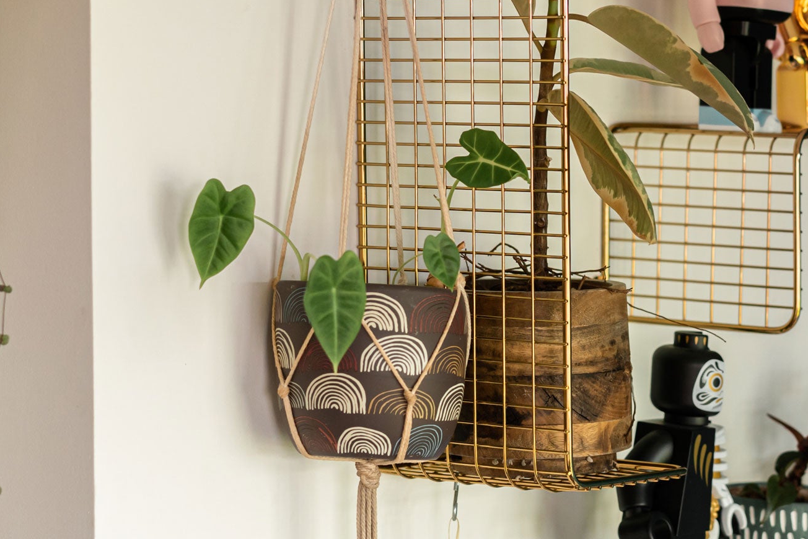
Is the spot at pixel (331, 17) farther from the camera than the spot at pixel (668, 165), or is it the other way around?
A. the spot at pixel (668, 165)
B. the spot at pixel (331, 17)
A. the spot at pixel (668, 165)
Measure how far the spot at pixel (215, 204) and the wooden barrel planter seen at (540, 402) are from each other.
A. 0.10 m
B. 0.50 m
C. 0.29 m
D. 0.17 m
C. 0.29 m
How far is the wooden barrel planter seen at (540, 402) from where the picture was taken?
A. 1.45 m
B. 0.35 m
C. 0.17 m
D. 0.71 m
A. 1.45 m
What's the straight distance from the spot at pixel (226, 18) over to the spot at pixel (331, 17)?
A. 0.06 m
B. 0.11 m
B. 0.11 m
